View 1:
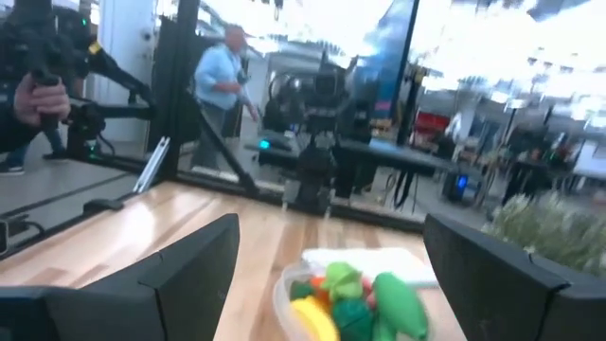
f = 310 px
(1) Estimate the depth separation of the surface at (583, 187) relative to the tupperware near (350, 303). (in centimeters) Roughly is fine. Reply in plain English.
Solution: 363 cm behind.
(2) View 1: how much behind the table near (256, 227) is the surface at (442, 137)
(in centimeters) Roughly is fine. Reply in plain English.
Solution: Close to 370 cm.
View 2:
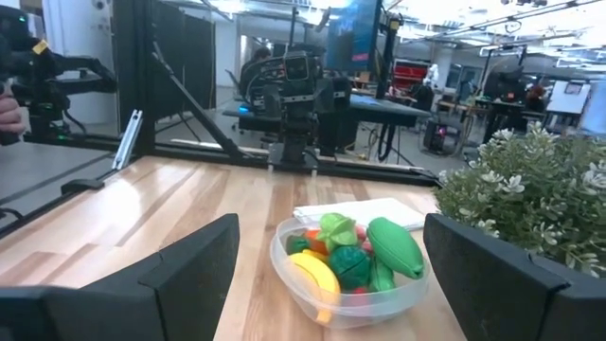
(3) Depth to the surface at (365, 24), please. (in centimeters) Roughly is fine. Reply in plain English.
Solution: Close to 106 cm.
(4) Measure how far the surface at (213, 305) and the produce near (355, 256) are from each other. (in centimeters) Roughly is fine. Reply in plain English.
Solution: Straight line: 28 cm.
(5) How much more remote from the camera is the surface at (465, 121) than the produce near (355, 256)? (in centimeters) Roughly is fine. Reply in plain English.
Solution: About 398 cm further away.
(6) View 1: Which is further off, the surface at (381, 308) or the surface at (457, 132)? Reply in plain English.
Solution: I think the surface at (457, 132).
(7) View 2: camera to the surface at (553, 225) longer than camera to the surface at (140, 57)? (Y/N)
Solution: N
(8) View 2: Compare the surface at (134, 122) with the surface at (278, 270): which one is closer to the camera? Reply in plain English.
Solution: The surface at (278, 270), I think.
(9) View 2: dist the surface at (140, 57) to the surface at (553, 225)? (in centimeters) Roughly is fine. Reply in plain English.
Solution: roughly 76 cm
